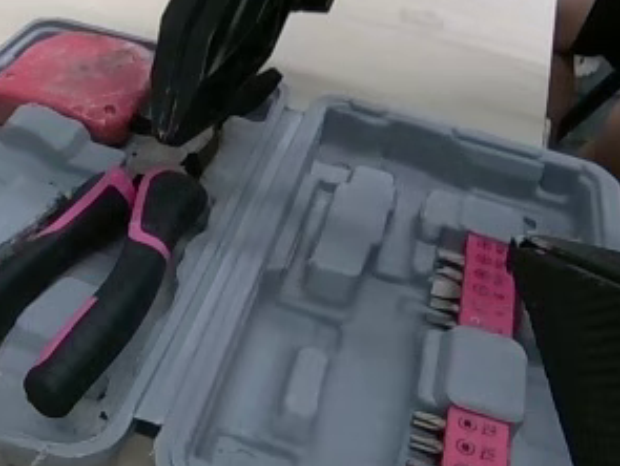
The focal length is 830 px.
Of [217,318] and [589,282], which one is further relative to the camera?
[217,318]

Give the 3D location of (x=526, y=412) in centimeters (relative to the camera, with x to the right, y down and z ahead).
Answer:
(5.9, 5.0, 24.2)

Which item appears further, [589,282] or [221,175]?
[221,175]

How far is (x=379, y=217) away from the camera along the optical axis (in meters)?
0.292

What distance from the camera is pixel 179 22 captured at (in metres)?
0.234

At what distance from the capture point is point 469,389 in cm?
23.4

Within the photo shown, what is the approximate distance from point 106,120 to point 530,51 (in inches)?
10.04

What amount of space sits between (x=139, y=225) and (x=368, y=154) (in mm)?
121

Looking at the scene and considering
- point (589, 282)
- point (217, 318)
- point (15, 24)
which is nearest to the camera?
point (589, 282)

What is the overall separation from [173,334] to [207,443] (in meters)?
0.036

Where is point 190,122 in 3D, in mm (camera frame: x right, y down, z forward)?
(-34, -31, 228)

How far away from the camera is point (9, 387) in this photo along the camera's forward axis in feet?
0.716

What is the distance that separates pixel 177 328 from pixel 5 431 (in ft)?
0.198

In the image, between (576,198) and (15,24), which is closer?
(576,198)

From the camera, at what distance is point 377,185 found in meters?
0.305

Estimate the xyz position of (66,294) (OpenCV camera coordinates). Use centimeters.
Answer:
(-7.6, 2.0, 24.8)

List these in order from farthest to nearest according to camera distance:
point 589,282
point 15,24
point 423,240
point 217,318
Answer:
point 15,24, point 423,240, point 217,318, point 589,282

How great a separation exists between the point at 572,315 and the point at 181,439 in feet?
0.435

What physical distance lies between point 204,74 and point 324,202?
85 mm

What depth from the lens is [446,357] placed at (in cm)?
24.4

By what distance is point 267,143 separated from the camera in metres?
0.314

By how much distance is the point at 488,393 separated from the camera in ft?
0.767

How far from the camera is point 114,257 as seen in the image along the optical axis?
262 mm
